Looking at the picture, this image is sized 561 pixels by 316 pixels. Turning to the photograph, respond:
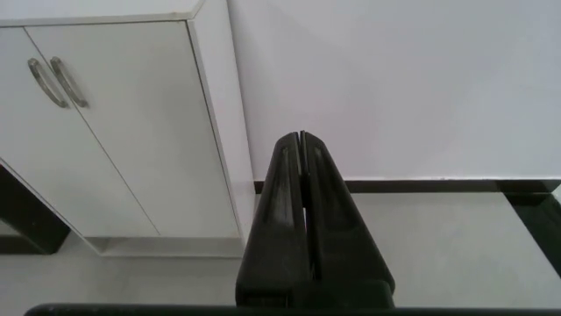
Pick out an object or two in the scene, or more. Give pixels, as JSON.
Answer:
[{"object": "cabinet", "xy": [114, 123]}]

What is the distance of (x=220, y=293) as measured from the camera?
2.844 feet

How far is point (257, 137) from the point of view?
3.214 feet

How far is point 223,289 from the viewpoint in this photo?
0.87 m
